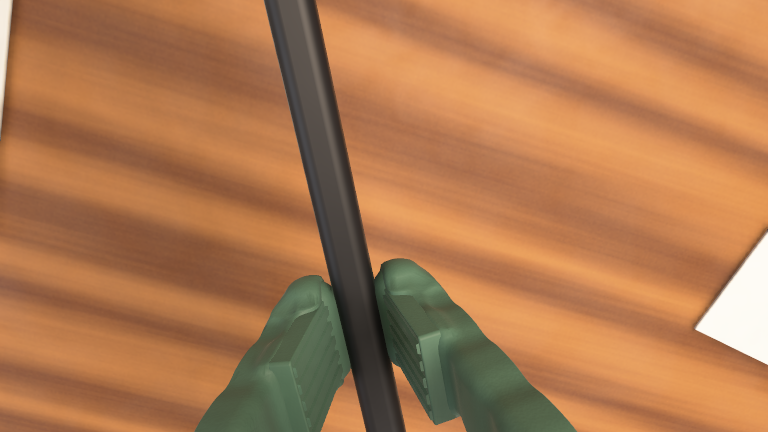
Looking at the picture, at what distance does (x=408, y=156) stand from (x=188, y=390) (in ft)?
0.618

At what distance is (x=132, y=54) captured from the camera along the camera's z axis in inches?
10.91

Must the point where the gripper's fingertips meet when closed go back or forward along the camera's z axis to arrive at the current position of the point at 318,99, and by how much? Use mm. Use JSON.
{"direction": "back", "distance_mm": 32}

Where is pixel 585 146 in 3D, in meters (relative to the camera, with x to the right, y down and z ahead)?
(0.106, -0.037, 0.303)

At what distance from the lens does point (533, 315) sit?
33.4 cm

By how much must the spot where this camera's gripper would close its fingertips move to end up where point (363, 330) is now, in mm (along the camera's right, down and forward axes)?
(1, 2, -11)

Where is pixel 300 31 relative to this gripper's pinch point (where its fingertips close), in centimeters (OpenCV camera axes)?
(-1.3, -7.4, -3.7)

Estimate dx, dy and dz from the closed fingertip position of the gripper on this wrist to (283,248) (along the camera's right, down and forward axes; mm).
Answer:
(-48, -12, 139)

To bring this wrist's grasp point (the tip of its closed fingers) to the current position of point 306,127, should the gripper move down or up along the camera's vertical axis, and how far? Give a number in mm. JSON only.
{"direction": "up", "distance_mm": 52}

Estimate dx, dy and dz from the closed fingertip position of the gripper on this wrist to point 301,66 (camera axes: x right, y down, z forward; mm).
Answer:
(-13, -66, -35)

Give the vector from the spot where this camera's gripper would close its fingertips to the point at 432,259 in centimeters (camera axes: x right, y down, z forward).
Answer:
(3.4, -0.6, 14.5)

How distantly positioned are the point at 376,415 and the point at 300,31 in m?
0.111

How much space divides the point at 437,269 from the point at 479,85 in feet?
0.336

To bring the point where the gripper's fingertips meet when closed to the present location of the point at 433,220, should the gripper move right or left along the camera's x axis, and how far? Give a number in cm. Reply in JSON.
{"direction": "right", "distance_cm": 3.3}

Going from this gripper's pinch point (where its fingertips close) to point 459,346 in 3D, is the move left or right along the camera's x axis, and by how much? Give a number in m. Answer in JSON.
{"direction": "right", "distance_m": 0.024}

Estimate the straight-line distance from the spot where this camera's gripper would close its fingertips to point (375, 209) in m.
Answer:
0.138

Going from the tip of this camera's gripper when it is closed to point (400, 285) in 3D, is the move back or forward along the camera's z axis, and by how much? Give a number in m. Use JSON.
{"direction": "back", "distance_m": 0.019}

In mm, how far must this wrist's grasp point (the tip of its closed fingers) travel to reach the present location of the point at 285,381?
44

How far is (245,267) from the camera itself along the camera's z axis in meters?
0.315

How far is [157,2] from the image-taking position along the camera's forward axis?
270 millimetres
